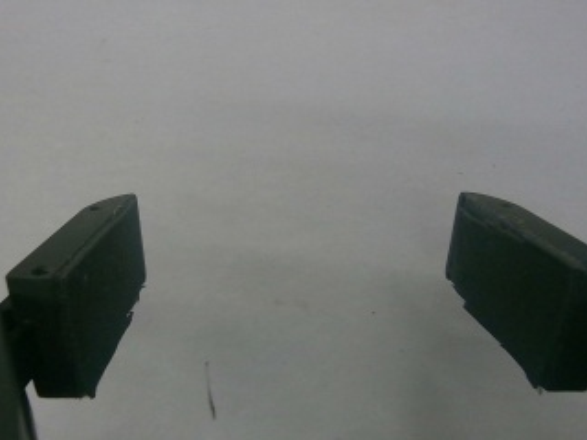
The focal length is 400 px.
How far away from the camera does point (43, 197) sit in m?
0.139

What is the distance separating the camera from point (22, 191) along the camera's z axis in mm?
140

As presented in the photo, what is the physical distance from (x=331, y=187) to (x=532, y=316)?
0.245 ft

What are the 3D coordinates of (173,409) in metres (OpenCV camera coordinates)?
(-0.033, 0.051, 0.105)

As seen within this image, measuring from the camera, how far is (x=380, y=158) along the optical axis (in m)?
0.140

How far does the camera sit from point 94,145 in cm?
14.8

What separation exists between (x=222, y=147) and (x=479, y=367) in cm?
10.6

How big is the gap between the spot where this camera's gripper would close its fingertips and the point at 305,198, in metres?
0.025

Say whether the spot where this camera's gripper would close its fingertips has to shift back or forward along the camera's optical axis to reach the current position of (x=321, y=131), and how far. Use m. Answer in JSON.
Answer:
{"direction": "forward", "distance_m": 0.034}

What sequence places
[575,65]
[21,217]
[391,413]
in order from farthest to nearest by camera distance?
1. [575,65]
2. [21,217]
3. [391,413]

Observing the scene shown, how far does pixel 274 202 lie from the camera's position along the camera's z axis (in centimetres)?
13.4

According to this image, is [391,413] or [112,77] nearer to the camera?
[391,413]

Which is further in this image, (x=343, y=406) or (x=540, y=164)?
(x=540, y=164)

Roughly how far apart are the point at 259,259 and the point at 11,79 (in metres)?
0.143

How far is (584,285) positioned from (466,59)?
0.121m

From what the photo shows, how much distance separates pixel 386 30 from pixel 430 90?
0.121 ft

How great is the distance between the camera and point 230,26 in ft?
0.573

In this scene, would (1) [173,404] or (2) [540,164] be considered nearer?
(1) [173,404]

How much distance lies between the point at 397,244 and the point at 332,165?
0.115 ft

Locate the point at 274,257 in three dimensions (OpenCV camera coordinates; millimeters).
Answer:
(-6, 12, 125)

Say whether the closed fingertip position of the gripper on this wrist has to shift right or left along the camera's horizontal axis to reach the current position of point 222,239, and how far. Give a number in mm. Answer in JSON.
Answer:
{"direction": "left", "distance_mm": 24}

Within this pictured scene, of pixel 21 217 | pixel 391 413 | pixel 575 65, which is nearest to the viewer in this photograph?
pixel 391 413

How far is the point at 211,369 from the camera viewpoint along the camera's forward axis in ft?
0.360

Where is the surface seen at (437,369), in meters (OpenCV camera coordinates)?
(0.038, 0.040, 0.109)

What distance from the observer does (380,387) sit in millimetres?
107

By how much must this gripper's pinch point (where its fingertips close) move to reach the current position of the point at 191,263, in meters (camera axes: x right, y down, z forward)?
(-0.034, 0.007, 0.012)

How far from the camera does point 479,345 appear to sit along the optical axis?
0.111 meters
